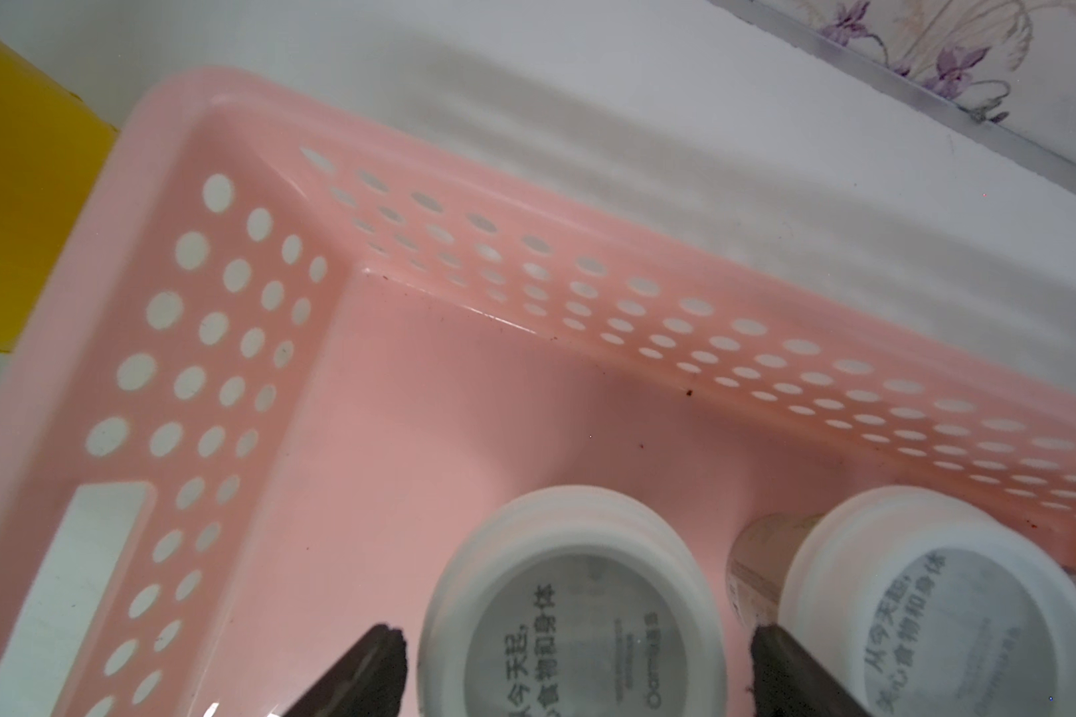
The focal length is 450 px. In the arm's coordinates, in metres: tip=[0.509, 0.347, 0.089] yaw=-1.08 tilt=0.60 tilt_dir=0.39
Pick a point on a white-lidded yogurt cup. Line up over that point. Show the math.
White-lidded yogurt cup: at (568, 662)
Where the gripper would land: (565, 650)
Error right in the picture ≈ 0.000 m
Error up in the picture ≈ 0.000 m
Picture right, in the arm's axes = (cos(yaw), sin(yaw)) = (cos(-1.08), sin(-1.08)) = (0.471, -0.882)
Picture up, in the arm's axes = (-sin(yaw), cos(yaw)) = (0.882, 0.471)
Move = error right × picture right + error up × picture up = 0.000 × (0.471, -0.882) + 0.000 × (0.882, 0.471) = (0.000, 0.000) m
Goal = tip + move = (0.509, 0.347) + (0.000, 0.000) = (0.509, 0.347) m
Distance to move = √(0.000² + 0.000²) = 0.000 m
Lined up before the move (within 0.02 m)? 0.000 < 0.02, so yes
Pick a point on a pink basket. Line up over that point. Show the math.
Pink basket: at (216, 331)
Where the gripper would land: (565, 650)
Error right in the picture ≈ -0.098 m
Error up in the picture ≈ 0.071 m
Picture right, in the arm's axes = (cos(yaw), sin(yaw)) = (cos(-1.08), sin(-1.08)) = (0.471, -0.882)
Picture up, in the arm's axes = (-sin(yaw), cos(yaw)) = (0.882, 0.471)
Move = error right × picture right + error up × picture up = -0.098 × (0.471, -0.882) + 0.071 × (0.882, 0.471) = (0.016, 0.120) m
Goal = tip + move = (0.509, 0.347) + (0.016, 0.120) = (0.525, 0.467) m
Distance to move = √(0.016² + 0.120²) = 0.121 m
Lined up before the move (within 0.02 m)? 0.121 ≥ 0.02, so no
